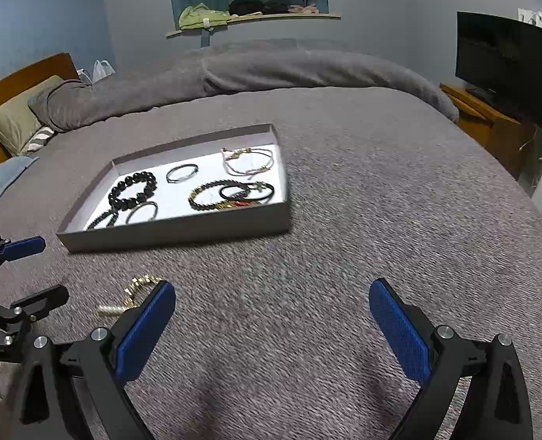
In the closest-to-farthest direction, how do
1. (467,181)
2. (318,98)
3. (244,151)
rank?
(467,181) < (244,151) < (318,98)

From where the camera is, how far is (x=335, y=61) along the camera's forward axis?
60.1 cm

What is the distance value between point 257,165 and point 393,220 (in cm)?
18.8

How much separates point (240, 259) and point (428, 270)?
16.7 centimetres

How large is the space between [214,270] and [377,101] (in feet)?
1.806

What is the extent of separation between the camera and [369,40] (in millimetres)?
1659

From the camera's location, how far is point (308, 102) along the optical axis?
0.524 m

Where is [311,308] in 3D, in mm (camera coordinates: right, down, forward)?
(30, 65, 170)

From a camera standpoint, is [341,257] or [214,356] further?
[341,257]

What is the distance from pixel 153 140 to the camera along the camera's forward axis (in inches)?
18.55

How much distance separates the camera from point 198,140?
13.91 inches

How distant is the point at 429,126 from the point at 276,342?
48.4 cm

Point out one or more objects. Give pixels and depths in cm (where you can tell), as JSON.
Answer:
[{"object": "wooden stand", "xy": [507, 137]}, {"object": "grey tray", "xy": [178, 230], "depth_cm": 21.9}, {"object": "gold bracelet", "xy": [140, 284]}, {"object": "rolled grey duvet", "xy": [272, 69], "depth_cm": 63.6}, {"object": "big black bead bracelet", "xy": [133, 194]}]

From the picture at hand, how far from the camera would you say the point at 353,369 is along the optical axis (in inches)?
5.42

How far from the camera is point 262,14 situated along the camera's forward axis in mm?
1630

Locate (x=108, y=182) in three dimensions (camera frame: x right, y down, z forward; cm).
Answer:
(-28.0, -6.4, 34.7)

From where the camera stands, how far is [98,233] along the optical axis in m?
0.216

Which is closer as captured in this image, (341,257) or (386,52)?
(341,257)
